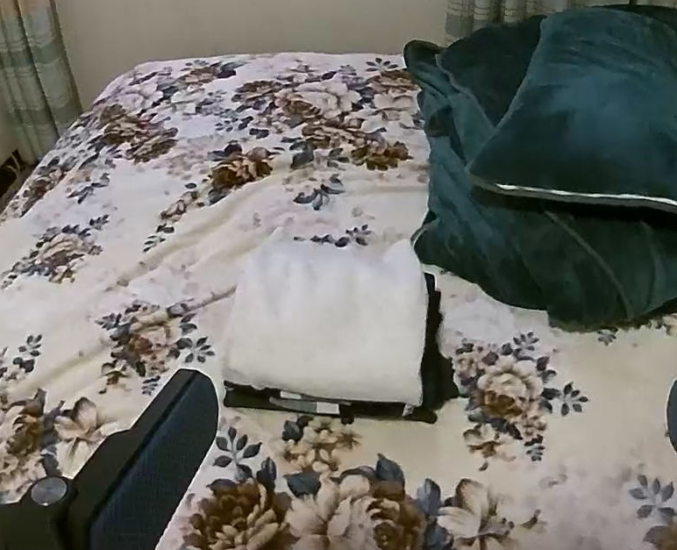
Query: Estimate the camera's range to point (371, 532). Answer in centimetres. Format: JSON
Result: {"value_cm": 57.8}
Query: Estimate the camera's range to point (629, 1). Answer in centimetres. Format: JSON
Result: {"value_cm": 121.9}
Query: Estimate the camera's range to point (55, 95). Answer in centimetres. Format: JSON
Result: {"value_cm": 175.3}
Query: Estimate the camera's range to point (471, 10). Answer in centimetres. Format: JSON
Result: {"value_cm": 135.3}
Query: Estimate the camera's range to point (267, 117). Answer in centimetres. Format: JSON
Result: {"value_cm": 118.7}
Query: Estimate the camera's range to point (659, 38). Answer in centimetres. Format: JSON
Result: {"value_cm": 87.6}
